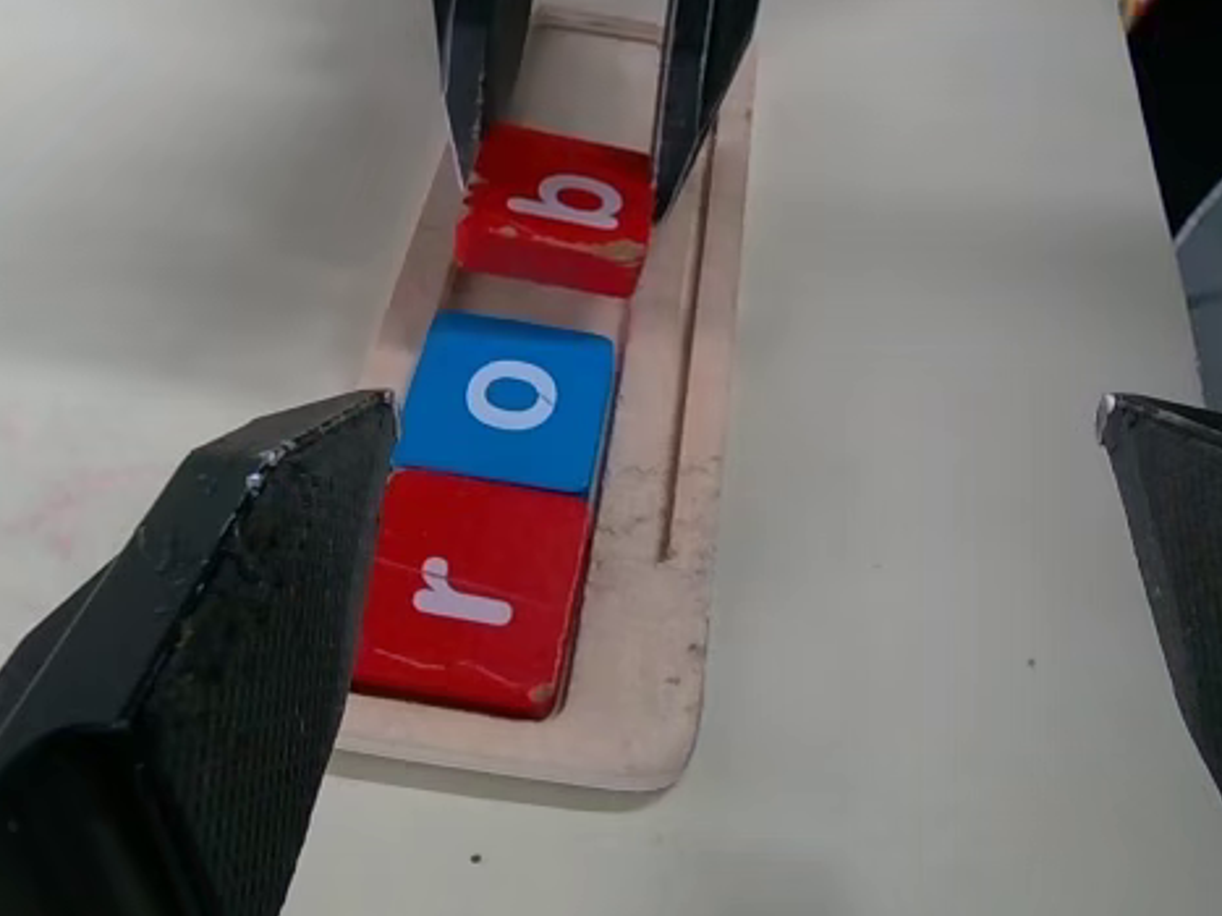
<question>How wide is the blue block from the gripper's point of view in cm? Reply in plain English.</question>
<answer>Best guess: 3.2 cm.</answer>
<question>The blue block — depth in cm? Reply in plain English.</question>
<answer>It's 16.7 cm away.</answer>
